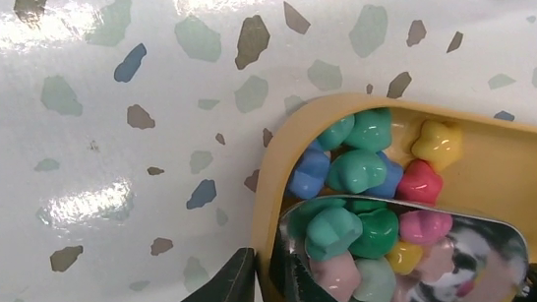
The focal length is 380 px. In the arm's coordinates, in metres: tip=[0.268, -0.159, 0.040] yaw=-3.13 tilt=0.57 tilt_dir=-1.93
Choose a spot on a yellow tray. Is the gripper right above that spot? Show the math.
Yellow tray: at (527, 176)
Going straight down, the gripper lands at: (269, 257)
Offset right in the picture ≈ 0.142 m
Offset up in the picture ≈ 0.016 m
Picture right, in the arm's axes = (cos(yaw), sin(yaw)) = (cos(-3.13), sin(-3.13)) = (-1.000, -0.012)
Picture up, in the arm's axes = (-sin(yaw), cos(yaw)) = (0.012, -1.000)
Move = offset right × picture right + offset up × picture up = 0.142 × (-1.000, -0.012) + 0.016 × (0.012, -1.000) = (-0.142, -0.018) m
Goal = tip + move = (0.268, -0.159) + (-0.142, -0.018) = (0.126, -0.177) m
Length of the move = √((-0.142)² + (-0.018)²) = 0.143 m
Lined up (within 0.02 m)? 0.143 ≥ 0.02, so no
